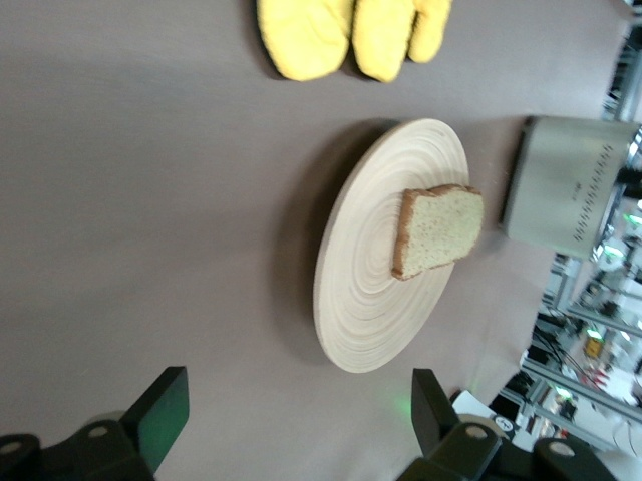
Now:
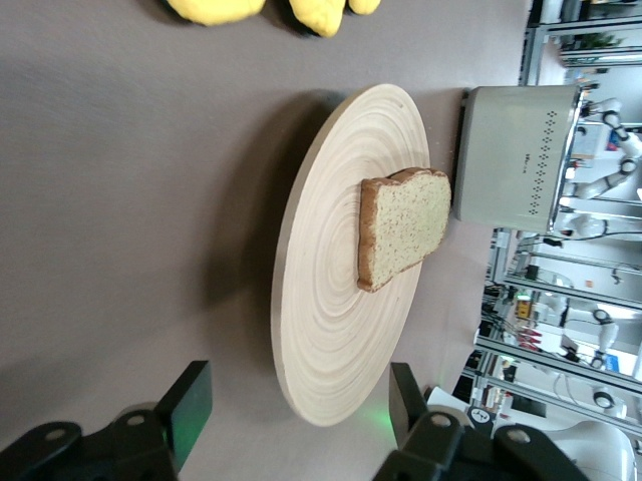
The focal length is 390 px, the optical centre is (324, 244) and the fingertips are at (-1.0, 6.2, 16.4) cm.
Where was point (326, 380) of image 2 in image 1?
[353, 339]
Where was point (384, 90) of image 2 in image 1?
[427, 123]
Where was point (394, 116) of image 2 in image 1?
[437, 143]
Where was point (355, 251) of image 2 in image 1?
[392, 245]
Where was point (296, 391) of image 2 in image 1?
[327, 338]
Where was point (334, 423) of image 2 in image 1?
[355, 372]
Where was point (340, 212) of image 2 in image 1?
[382, 212]
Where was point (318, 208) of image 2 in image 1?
[363, 206]
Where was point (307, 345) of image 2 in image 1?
[341, 307]
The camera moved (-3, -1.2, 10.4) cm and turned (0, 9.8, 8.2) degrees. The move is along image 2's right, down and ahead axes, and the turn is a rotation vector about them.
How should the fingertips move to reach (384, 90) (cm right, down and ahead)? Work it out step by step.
Same point in image 1: (427, 123)
Lens distortion: small
Corrected for the turn = (427, 123) rotated by (0, -9.8, -8.2) degrees = (341, 118)
Shift in x = 341 - 384 = -43 px
Pixels from centre = 341 - 324 = 17 px
Depth = (focal length · move right - pixels from centre · move ahead) / shift = (390 · (-3) - 17 · 10.4) / (-43) = (-1170 - 176.8) / (-43) = -1346.8 / (-43) = 31.3 cm
Right of the camera = (x - centre x) · depth / focal length = (384 - 324) · 31.3 / 390 = 4.8 cm
Down from the camera = (y - centre y) · depth / focal length = (90 - 244) · 31.3 / 390 = -12.4 cm
Offset = (right, down, depth) - fingertips = (4.8, -12.4, 31.3) - (-1.0, 6.2, 16.4) = (5.8, -18.6, 14.9) cm
Would closing now pinch that exact spot? no
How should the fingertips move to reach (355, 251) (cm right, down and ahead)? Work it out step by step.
Same point in image 1: (392, 245)
Lens distortion: small
Corrected for the turn = (392, 245) rotated by (0, -9.8, -8.2) degrees = (324, 240)
Shift in x = 324 - 355 = -31 px
Pixels from centre = 324 - 324 = 0 px
Depth = (focal length · move right - pixels from centre · move ahead) / shift = (390 · (-3) - 0 · 10.4) / (-31) = (-1170 - 0) / (-31) = -1170 / (-31) = 37.7 cm
Right of the camera = (x - centre x) · depth / focal length = (355 - 324) · 37.7 / 390 = 3.0 cm
Down from the camera = (y - centre y) · depth / focal length = (251 - 244) · 37.7 / 390 = 0.7 cm
Offset = (right, down, depth) - fingertips = (3.0, 0.7, 37.7) - (-1.0, 6.2, 16.4) = (4.0, -5.5, 21.3) cm
Would closing now pinch that exact spot? no
